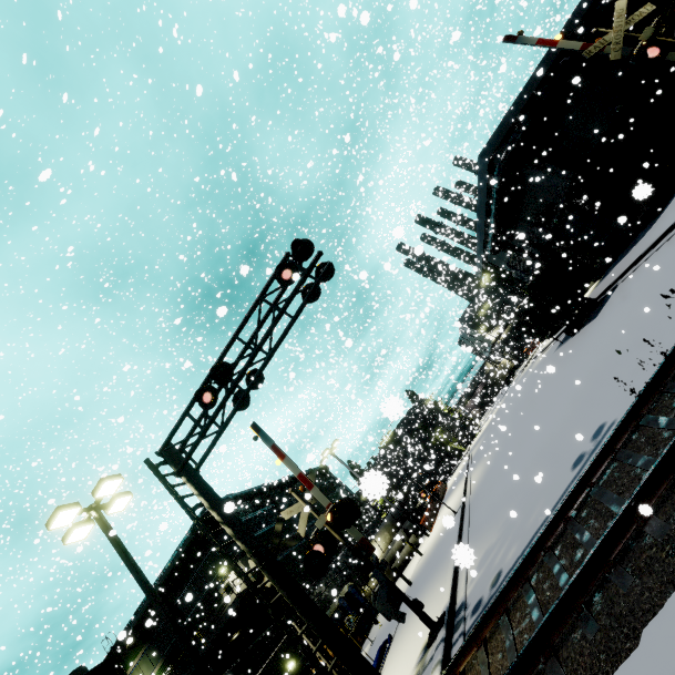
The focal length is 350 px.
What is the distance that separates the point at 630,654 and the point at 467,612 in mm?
6362

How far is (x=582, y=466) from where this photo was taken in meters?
7.71

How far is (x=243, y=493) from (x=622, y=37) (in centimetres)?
3399

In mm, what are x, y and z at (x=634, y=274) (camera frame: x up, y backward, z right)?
(3008, -17135, 14210)

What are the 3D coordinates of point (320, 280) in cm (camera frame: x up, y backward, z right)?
(171, -1082, -52)

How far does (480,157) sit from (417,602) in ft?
81.1

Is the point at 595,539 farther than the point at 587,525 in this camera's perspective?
No

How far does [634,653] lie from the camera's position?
11.1 ft

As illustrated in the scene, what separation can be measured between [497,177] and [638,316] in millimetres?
15796

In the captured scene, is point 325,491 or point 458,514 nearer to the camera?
point 325,491

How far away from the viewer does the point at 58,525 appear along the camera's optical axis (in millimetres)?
10334

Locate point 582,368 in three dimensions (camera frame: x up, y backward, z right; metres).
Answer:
(-1.27, -14.43, 9.91)

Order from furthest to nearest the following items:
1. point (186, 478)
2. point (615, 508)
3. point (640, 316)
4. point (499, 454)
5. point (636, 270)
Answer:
1. point (499, 454)
2. point (636, 270)
3. point (640, 316)
4. point (186, 478)
5. point (615, 508)

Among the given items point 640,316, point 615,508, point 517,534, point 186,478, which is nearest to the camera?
point 615,508

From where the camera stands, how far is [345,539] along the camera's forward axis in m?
9.95

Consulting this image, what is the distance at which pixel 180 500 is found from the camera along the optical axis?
10.1 metres

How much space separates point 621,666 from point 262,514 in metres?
33.5

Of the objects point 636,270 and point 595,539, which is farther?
point 636,270

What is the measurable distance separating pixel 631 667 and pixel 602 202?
86.2 ft

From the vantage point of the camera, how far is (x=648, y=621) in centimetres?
345

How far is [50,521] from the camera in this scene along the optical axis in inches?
399

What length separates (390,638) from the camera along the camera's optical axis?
13642 millimetres

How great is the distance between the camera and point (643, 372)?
7.85 metres
